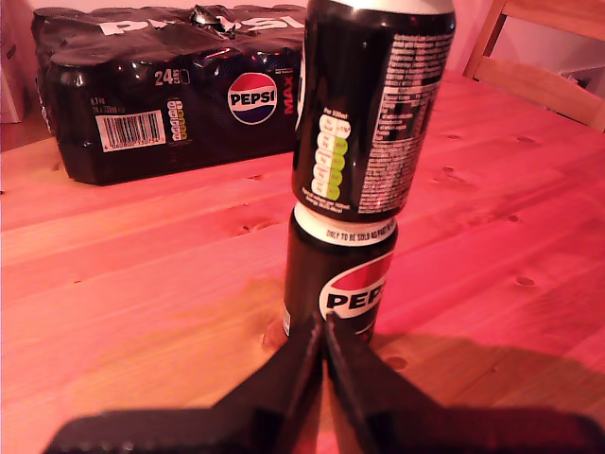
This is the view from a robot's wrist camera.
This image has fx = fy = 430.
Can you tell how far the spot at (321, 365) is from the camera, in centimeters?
11.8 centimeters
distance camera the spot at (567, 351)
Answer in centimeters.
32.0 centimeters
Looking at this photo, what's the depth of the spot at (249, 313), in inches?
12.7 inches
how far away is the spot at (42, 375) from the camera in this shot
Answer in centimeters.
26.7 centimeters
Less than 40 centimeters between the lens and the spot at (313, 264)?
Yes
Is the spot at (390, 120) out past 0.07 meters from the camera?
Yes
